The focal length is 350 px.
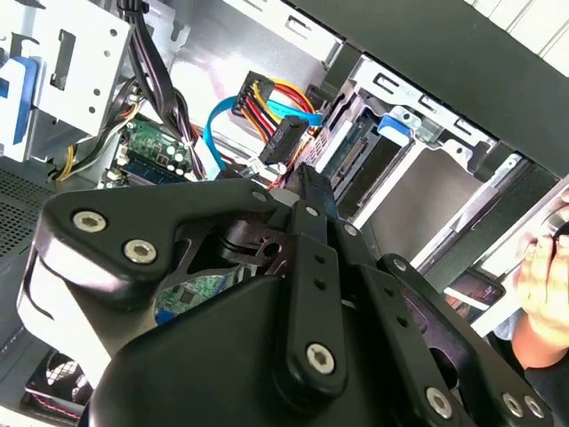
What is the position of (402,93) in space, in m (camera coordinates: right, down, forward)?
(0.055, -0.055, 0.163)

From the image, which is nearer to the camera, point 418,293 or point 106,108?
point 418,293

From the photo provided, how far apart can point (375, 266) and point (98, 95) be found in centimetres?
15.5

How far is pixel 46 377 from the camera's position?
0.33 m

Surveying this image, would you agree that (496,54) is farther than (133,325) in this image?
Yes

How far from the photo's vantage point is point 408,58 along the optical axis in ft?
0.50

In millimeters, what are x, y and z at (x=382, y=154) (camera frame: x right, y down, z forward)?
(55, -31, 194)

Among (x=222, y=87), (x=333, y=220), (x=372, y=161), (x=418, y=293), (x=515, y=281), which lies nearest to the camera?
(x=418, y=293)

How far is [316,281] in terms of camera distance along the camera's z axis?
0.09 m

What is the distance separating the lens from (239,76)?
0.32 metres

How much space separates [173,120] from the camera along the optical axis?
0.27m

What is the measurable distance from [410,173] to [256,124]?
180mm

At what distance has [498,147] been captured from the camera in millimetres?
174

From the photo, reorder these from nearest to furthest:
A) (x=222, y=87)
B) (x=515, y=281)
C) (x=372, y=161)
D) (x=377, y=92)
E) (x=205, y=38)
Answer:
(x=377, y=92) → (x=372, y=161) → (x=205, y=38) → (x=222, y=87) → (x=515, y=281)

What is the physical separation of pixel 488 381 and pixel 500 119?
127 millimetres

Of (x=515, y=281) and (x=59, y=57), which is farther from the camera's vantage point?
(x=515, y=281)

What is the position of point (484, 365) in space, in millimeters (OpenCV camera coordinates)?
(52, 39, 89)

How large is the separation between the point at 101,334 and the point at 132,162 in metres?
0.30

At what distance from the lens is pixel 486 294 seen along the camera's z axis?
0.43 m

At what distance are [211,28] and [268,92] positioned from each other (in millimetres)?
159

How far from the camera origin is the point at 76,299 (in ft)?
0.22

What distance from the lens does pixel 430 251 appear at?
207 mm

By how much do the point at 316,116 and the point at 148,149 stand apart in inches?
7.38
